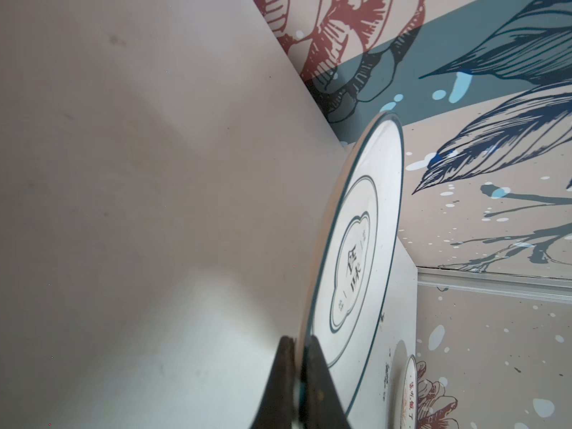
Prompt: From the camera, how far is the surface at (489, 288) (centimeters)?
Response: The surface at (489, 288) has a depth from the camera of 59cm.

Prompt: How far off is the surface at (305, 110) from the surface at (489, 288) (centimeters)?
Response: Straight-line distance, the surface at (489, 288) to the surface at (305, 110): 69cm.

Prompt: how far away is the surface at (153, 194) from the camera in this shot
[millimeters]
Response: The surface at (153, 194) has a depth from the camera of 94mm.

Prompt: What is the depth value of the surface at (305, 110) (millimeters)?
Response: The surface at (305, 110) is at a depth of 185mm.

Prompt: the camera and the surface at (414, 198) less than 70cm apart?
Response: Yes

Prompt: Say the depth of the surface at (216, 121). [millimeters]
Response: The surface at (216, 121) lies at roughly 118mm from the camera.

